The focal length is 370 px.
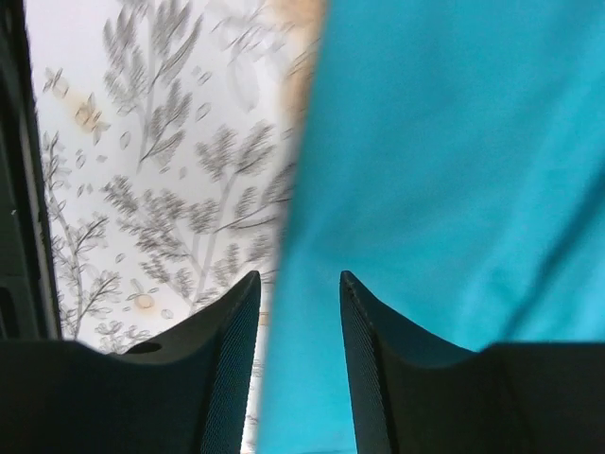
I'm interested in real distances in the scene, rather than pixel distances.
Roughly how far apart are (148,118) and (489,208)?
0.16m

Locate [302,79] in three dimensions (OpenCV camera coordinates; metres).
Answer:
(0.000, -0.061, 0.150)

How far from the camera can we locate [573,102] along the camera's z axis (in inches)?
5.95

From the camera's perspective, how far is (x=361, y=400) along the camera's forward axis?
10.2 cm

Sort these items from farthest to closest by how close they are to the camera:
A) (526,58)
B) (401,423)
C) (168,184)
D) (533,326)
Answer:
(533,326), (168,184), (526,58), (401,423)

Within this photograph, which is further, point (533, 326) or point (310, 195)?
point (533, 326)

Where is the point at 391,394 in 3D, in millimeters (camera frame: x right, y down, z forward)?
(16, 29, 67)

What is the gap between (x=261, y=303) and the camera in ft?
0.65

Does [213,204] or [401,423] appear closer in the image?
[401,423]

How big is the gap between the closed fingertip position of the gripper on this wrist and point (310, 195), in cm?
4.0

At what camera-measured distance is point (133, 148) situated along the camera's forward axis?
161mm

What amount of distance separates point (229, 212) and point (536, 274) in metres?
0.16

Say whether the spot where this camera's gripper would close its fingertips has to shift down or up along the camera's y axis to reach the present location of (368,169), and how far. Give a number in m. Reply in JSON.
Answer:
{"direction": "up", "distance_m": 0.046}

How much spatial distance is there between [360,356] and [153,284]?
0.427 feet

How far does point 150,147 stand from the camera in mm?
161

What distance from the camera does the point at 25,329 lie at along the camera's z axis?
0.674 feet

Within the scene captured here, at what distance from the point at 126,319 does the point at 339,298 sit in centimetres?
11.8

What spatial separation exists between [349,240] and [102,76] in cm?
12.6

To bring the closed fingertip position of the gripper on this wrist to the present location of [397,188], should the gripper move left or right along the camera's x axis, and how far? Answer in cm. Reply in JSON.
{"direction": "right", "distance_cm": 4.4}

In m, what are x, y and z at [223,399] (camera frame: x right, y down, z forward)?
(-0.019, 0.040, 0.087)

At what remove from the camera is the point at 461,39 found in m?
0.14

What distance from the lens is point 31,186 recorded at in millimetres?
168

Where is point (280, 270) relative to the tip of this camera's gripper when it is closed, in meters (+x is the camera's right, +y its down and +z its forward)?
(-0.010, 0.001, 0.040)

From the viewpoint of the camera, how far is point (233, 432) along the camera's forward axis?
0.10m

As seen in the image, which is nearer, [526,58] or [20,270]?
[526,58]

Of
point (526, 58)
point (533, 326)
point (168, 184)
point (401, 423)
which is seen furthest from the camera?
point (533, 326)

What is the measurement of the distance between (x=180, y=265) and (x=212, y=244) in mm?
21
